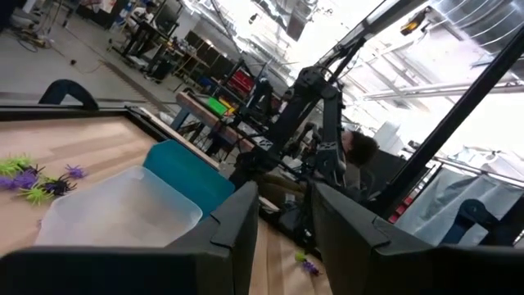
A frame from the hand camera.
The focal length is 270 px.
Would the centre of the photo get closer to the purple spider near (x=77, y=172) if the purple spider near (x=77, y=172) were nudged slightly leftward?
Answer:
no
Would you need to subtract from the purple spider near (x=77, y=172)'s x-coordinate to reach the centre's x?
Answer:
no
